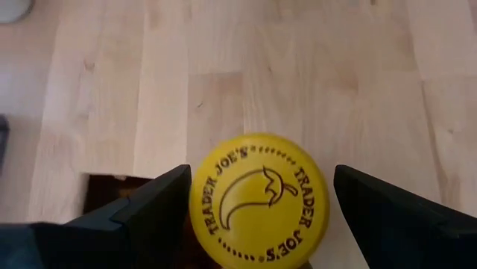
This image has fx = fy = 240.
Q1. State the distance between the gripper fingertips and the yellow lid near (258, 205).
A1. 3.2 centimetres

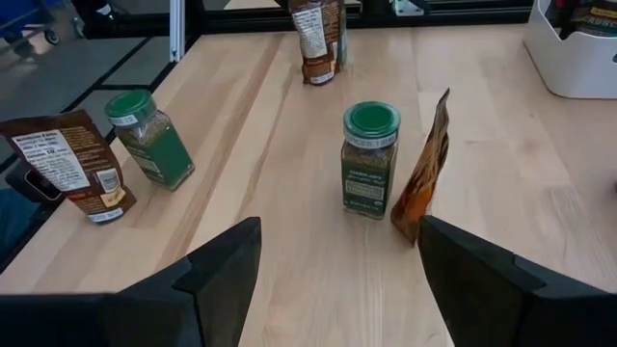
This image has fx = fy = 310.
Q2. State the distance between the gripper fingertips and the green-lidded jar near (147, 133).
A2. 26.6 centimetres

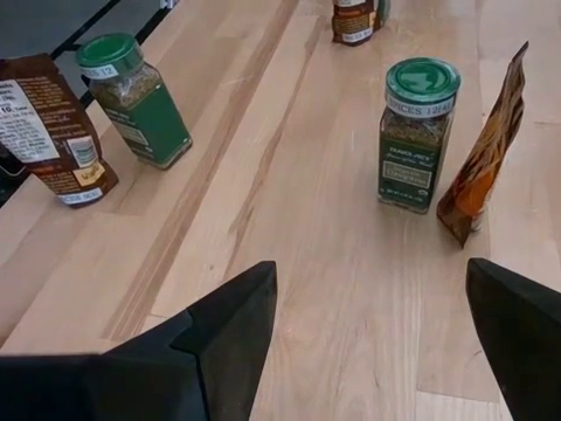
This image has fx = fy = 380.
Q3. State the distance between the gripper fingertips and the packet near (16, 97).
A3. 30.2 centimetres

